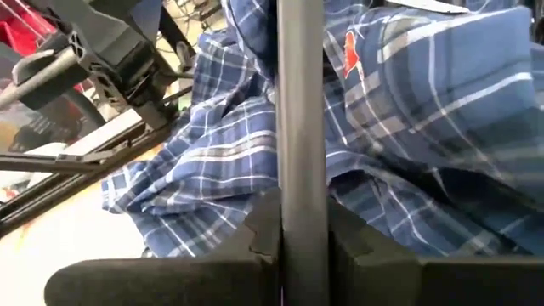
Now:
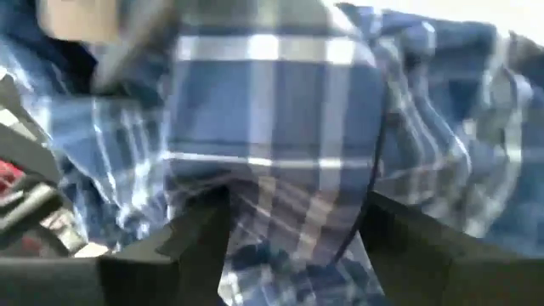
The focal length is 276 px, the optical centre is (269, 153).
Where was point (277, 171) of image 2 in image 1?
moved
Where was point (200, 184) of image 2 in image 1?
moved
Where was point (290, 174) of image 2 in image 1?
moved
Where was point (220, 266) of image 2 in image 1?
on the gripper
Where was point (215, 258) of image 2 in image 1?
on the gripper
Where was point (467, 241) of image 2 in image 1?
on the gripper
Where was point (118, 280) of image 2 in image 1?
on the gripper
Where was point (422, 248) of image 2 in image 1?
on the gripper
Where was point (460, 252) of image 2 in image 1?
on the gripper
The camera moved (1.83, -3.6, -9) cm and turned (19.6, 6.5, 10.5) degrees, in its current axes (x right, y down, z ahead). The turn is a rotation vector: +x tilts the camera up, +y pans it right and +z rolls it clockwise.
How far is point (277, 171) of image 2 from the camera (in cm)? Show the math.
Match in image 1: it moved, so can't triangulate
Depth ≈ 8.3 cm
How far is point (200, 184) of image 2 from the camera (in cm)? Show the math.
Match in image 1: it moved, so can't triangulate
Depth ≈ 8.9 cm
